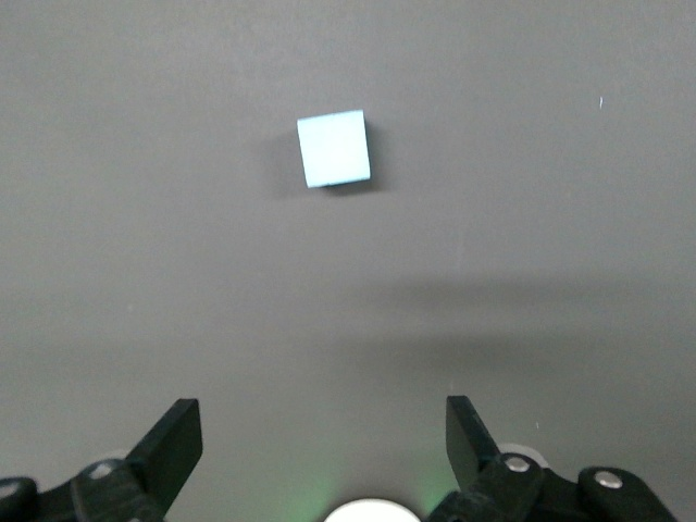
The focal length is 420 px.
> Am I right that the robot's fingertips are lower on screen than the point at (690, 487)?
no
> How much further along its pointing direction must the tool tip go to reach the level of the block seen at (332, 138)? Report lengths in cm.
23.1
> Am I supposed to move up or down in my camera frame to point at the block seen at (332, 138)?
up
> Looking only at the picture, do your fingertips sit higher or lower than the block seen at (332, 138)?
lower
